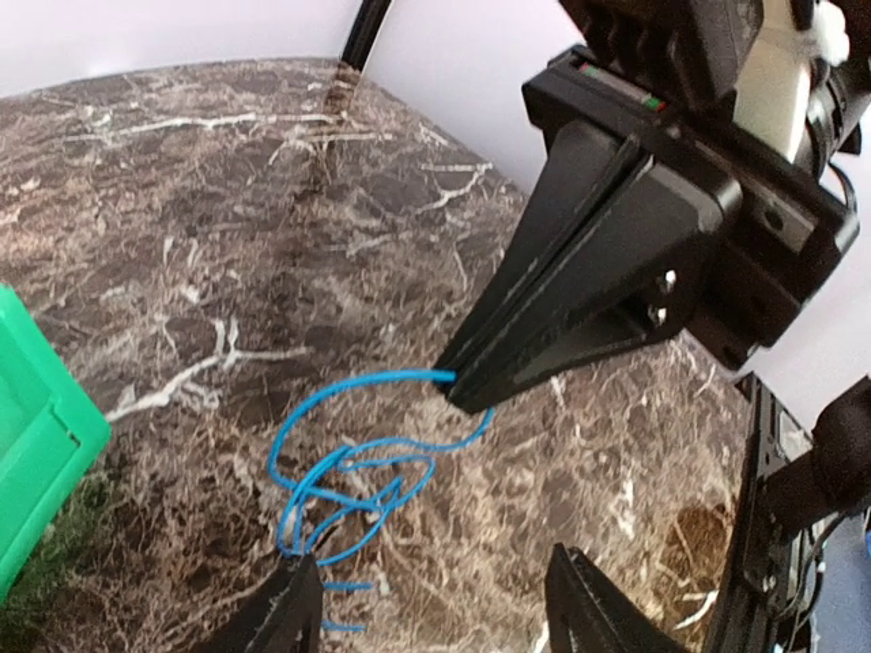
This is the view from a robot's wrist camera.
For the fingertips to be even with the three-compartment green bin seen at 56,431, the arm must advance 0.041 metres.
